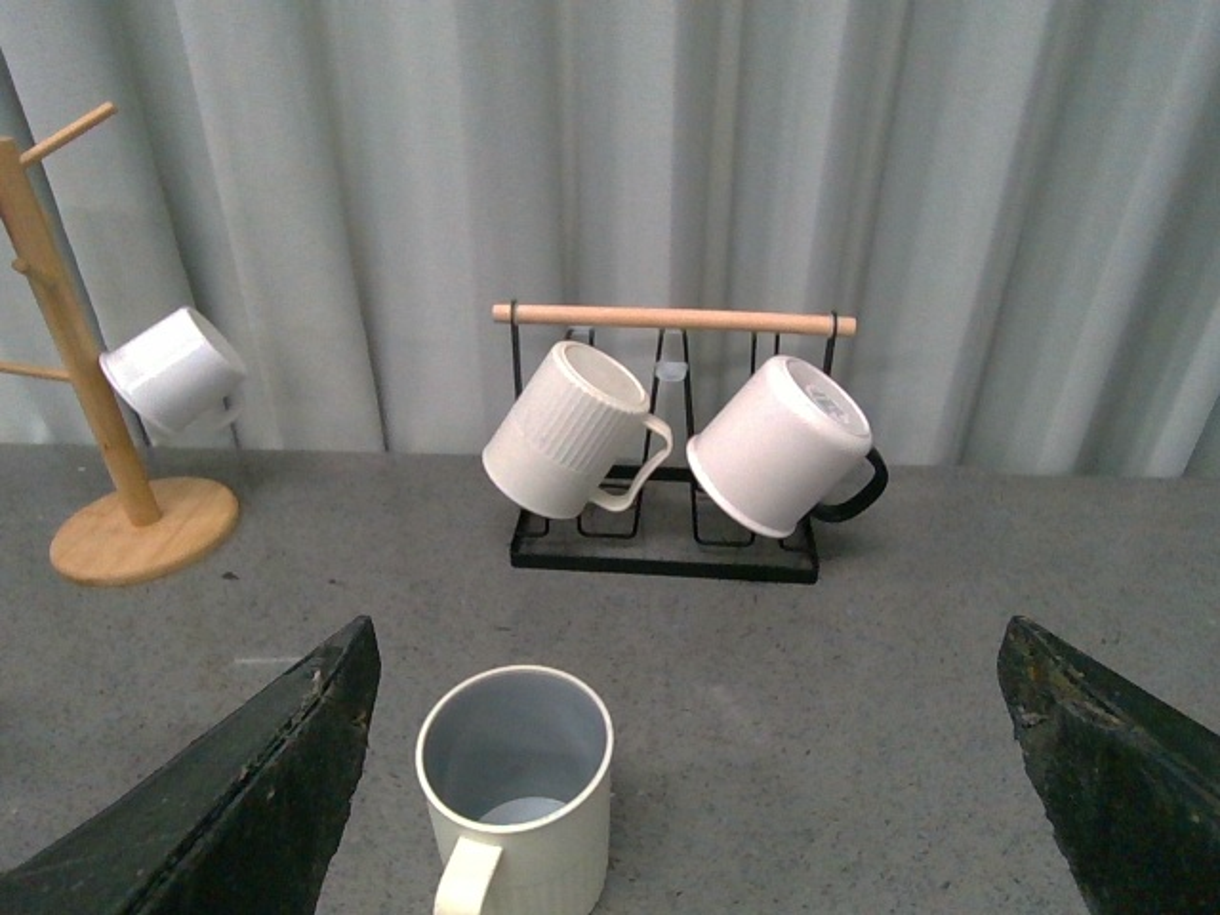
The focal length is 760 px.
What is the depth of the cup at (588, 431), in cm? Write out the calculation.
Real span ~ 11.4 cm
Endpoints: (533, 512), (629, 372)
Span in the image = sqrt((629 - 533)**2 + (512 - 372)**2) = 170 px
Depth = focal length * real span / span in the image = 760 * 11.4 / 170 = 51.0 cm
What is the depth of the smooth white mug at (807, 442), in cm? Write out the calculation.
Real span ~ 10.7 cm
Endpoints: (733, 517), (851, 400)
Span in the image = sqrt((851 - 733)**2 + (517 - 400)**2) = 166 px
Depth = focal length * real span / span in the image = 760 * 10.7 / 166 = 49.0 cm
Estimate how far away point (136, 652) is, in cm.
48.3
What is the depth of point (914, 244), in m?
0.619
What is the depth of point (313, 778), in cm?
8.1
